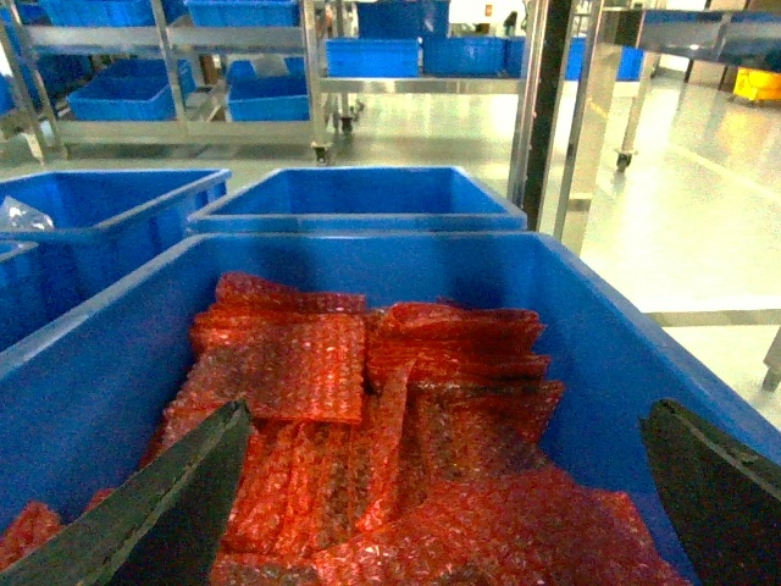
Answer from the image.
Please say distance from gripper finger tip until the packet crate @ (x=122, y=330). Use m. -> 0.291 m.
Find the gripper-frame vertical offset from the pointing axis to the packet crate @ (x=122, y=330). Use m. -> 0.106 m down.
